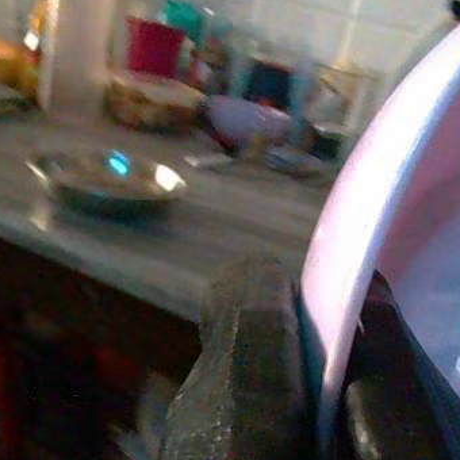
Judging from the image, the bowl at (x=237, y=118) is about 13 cm long.
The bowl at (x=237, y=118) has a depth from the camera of 90 cm.
